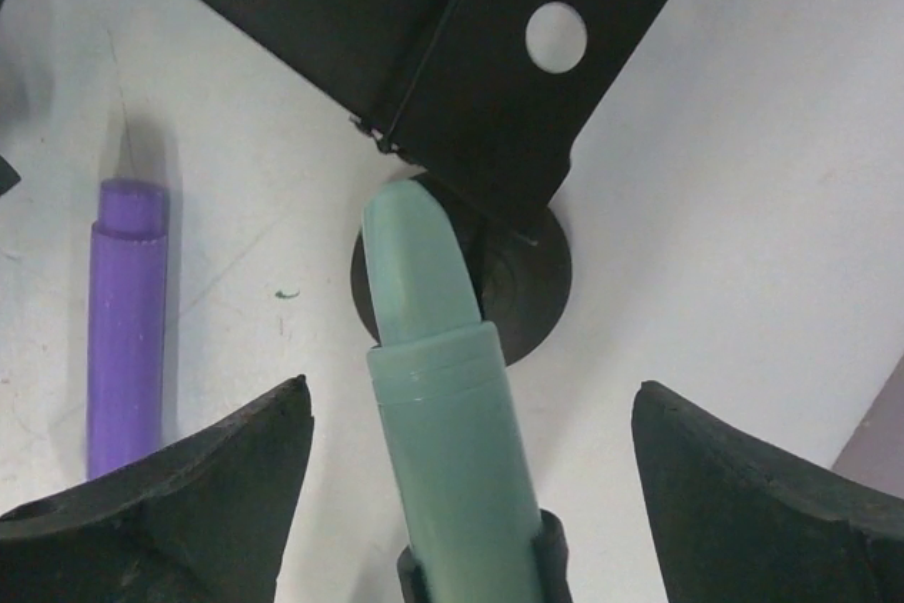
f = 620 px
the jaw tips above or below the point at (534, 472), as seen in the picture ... Above
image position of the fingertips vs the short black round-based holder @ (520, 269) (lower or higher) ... Lower
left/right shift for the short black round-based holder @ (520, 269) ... Right by 2 centimetres
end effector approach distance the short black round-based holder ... 14 centimetres
